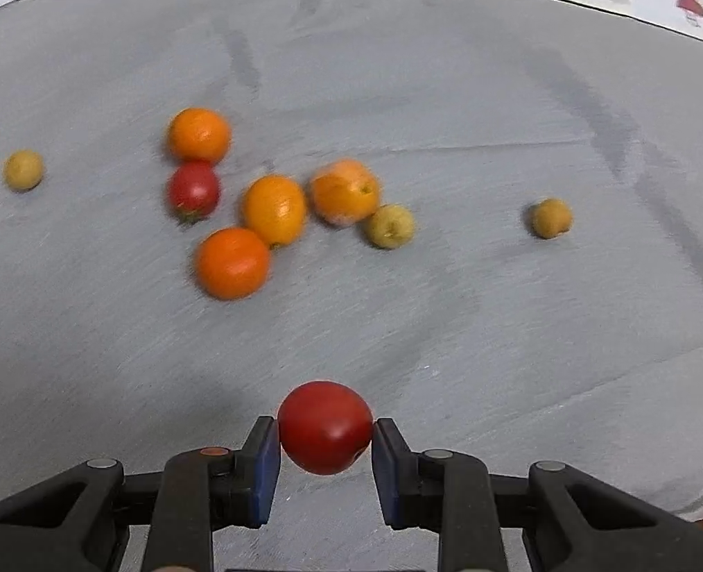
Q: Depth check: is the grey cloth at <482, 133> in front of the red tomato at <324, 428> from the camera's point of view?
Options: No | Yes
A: No
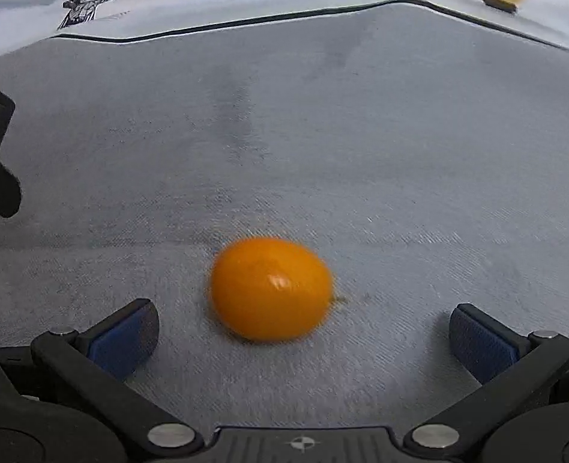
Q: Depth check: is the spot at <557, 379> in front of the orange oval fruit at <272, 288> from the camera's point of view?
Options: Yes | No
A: Yes
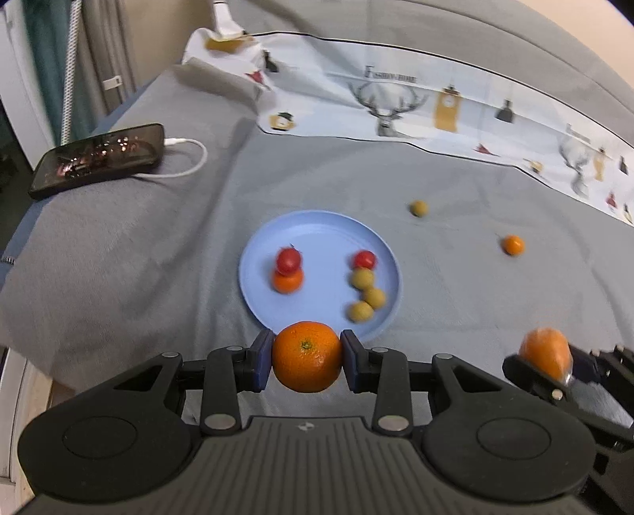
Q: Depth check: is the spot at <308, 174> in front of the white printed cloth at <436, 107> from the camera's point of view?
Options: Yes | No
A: Yes
